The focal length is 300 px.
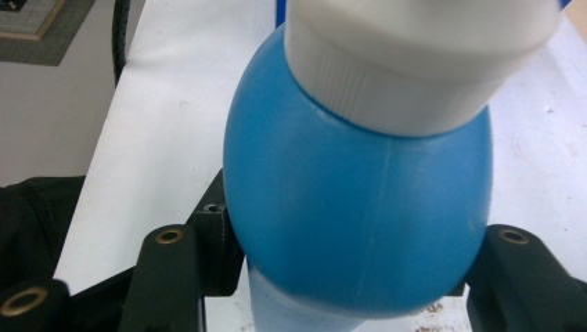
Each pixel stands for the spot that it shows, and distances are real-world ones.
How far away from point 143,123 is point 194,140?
0.150ft

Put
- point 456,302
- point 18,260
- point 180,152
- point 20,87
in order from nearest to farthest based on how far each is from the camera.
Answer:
point 456,302, point 180,152, point 18,260, point 20,87

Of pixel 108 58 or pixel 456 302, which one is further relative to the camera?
pixel 108 58

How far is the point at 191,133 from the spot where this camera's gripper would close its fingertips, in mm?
164

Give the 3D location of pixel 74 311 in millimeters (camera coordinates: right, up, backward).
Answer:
(-46, -31, -62)

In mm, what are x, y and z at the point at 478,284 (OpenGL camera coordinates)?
(45, -29, -73)

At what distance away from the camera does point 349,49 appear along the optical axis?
0.133 feet

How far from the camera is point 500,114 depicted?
0.285 m

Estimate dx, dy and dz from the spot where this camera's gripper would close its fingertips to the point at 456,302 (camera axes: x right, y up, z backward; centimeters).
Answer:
(10.0, -8.5, -8.7)

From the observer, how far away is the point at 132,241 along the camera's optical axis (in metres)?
0.201

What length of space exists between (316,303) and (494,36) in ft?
0.180

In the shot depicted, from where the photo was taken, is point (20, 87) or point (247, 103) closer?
point (247, 103)

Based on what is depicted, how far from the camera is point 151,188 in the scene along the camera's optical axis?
0.721 ft

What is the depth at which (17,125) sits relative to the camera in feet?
3.142

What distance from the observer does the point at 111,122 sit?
0.244 m

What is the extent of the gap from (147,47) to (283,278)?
11.69 inches

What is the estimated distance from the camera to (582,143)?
0.906 feet

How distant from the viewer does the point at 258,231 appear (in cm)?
6.1

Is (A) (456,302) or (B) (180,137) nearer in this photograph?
(A) (456,302)

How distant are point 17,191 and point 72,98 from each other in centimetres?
89.5

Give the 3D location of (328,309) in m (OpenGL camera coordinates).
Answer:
(0.007, -0.030, -0.062)

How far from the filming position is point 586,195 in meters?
0.249

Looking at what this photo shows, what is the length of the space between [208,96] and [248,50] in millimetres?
68

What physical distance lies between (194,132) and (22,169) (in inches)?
38.19

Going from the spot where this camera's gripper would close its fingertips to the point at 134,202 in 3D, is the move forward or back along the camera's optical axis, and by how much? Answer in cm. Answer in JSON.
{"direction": "forward", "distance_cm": 10.1}

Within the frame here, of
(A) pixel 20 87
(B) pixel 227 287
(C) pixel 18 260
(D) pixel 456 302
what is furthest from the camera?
(A) pixel 20 87

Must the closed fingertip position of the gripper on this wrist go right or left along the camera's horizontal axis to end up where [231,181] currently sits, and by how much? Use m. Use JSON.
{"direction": "left", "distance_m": 0.022}
